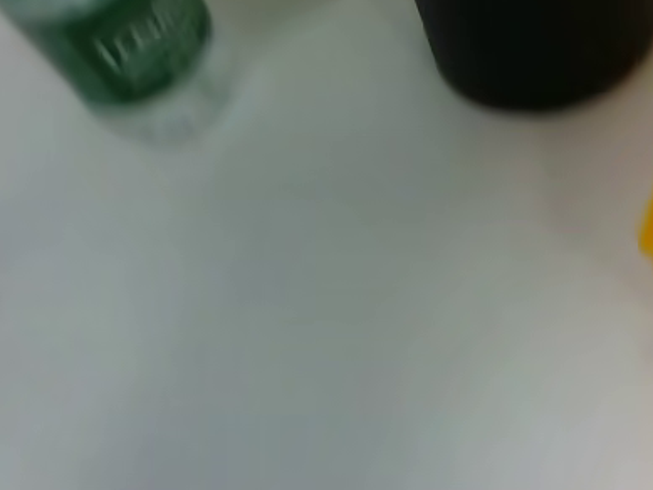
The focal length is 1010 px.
The estimated depth of the spot at pixel (521, 250) from the camera is 33.4 centimetres.
The estimated depth of the spot at pixel (10, 329) from the camera is 38.1 centimetres.
The estimated depth of the spot at pixel (114, 183) from the camera is 40.0 centimetres.
The estimated depth of the spot at pixel (472, 249) from the camera is 34.0 centimetres.
The estimated depth of the spot at pixel (334, 202) from the camera is 36.5 centimetres.
